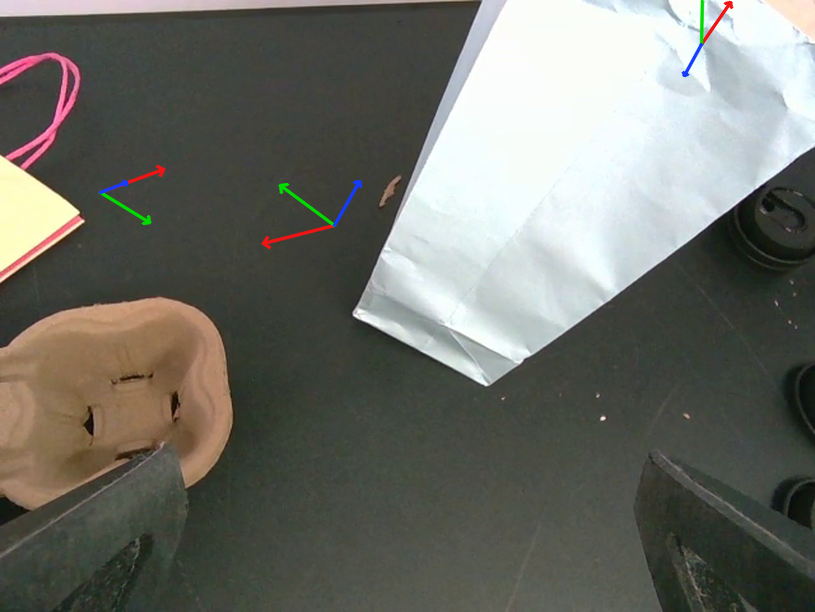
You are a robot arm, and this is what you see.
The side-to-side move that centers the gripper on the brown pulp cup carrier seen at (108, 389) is 174 millimeters left.
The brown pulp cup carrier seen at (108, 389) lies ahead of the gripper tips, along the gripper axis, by 160 millimeters.
